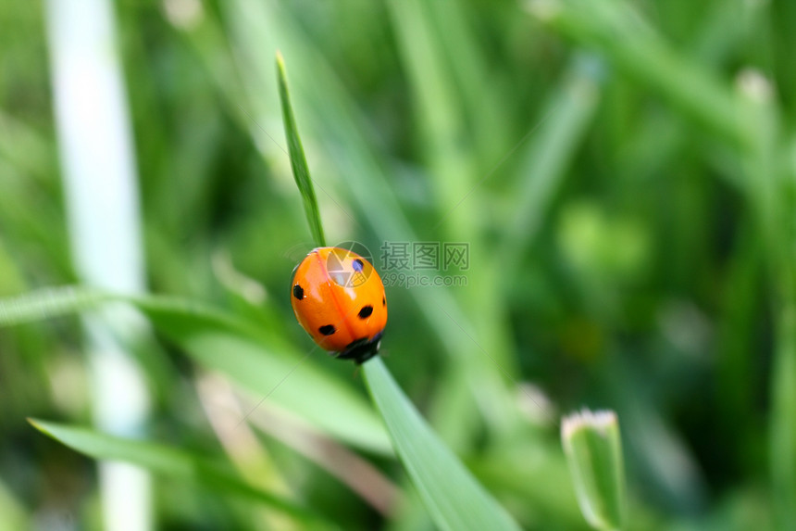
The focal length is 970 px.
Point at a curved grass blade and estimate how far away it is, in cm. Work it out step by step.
Position in the image: (169, 466)
Endpoints: (28, 419), (328, 524)
Span in the image = sqrt((328 - 28)^2 + (524 - 419)^2) = 318 px
Physical span: about 2.0 cm
Distance = focal length * physical span / span in the image = 970 * 2.0 / 318 = 6.1 cm
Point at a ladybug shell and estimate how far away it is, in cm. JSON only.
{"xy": [340, 302], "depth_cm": 5.5}
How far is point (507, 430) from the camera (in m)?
0.08
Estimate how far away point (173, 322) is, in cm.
6.0
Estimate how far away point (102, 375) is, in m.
0.08
